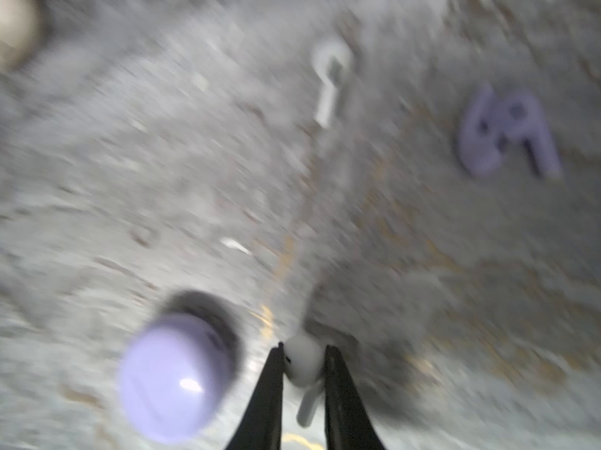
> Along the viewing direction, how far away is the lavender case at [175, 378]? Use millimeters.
Roughly 108 mm.
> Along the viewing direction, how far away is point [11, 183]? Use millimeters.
Roughly 152 mm.
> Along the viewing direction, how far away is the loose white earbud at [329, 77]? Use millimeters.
Roughly 110 mm.
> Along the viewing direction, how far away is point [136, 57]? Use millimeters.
Roughly 133 mm.
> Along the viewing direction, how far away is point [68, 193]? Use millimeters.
Roughly 143 mm.
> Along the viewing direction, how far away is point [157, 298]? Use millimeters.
Roughly 131 mm.
